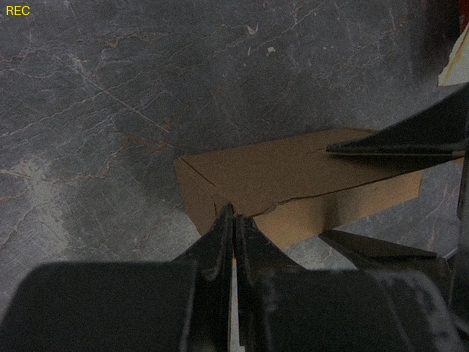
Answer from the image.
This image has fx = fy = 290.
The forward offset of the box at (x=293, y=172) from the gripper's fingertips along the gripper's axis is 39 mm.
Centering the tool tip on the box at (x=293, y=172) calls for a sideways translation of 37 mm to the right.
